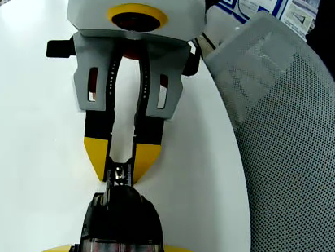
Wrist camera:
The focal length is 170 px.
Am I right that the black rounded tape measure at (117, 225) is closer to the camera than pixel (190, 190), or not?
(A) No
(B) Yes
B
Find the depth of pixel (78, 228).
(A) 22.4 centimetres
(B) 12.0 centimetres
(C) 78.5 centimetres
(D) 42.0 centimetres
B
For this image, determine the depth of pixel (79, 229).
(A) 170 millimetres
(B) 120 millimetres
B
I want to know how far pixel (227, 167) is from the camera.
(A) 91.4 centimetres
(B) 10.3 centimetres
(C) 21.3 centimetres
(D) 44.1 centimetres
C
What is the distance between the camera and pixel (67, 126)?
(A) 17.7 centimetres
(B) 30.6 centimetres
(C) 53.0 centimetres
A
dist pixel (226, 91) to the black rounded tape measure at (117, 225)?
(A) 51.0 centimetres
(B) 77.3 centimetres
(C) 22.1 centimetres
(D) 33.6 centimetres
D
